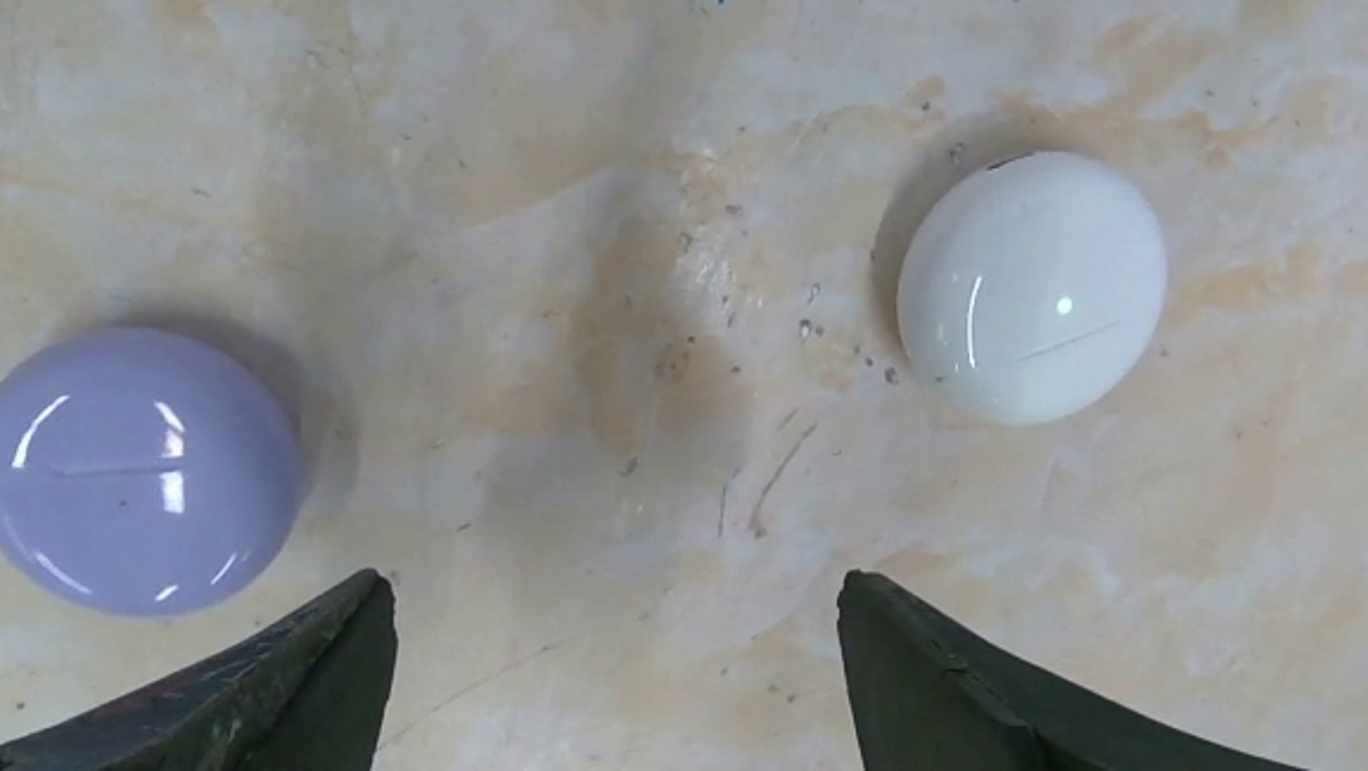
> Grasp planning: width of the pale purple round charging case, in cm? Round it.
5
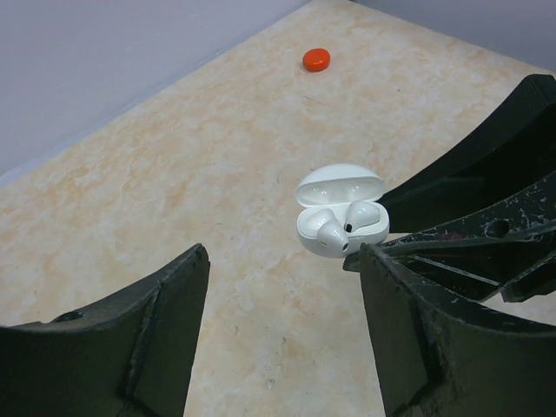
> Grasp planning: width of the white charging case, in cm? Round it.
4
